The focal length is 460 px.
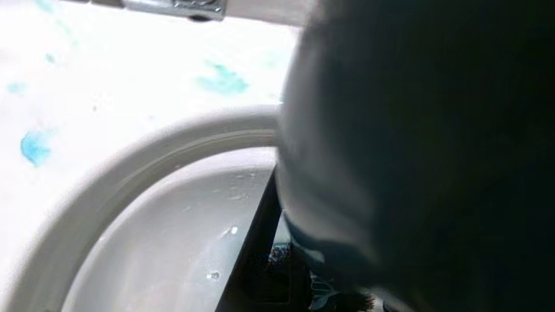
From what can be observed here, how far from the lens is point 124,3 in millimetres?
273

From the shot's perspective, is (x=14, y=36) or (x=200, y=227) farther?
(x=200, y=227)

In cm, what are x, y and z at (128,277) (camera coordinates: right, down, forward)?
(-11.0, 9.0, 34.1)

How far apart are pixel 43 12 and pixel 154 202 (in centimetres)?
13.3

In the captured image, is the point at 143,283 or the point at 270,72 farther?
the point at 143,283

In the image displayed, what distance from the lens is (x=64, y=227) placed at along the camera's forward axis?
0.883 feet

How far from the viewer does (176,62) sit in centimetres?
27.1

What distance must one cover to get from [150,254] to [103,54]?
15.2 centimetres

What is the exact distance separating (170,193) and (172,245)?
54 millimetres

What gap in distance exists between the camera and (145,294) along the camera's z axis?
35.7cm

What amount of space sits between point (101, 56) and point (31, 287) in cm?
13.9

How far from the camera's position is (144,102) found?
0.883 ft

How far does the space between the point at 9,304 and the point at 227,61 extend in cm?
18.0

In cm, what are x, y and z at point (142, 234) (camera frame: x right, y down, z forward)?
(-9.7, 5.6, 33.3)

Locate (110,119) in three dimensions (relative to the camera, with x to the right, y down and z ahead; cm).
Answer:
(-9.5, -2.1, 26.9)

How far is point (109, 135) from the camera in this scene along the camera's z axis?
0.879 feet

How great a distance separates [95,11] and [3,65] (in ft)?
0.202

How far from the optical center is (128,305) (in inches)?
13.69

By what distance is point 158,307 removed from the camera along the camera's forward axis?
0.368 m

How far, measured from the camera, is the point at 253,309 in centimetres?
8.2

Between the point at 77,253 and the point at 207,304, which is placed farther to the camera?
the point at 207,304
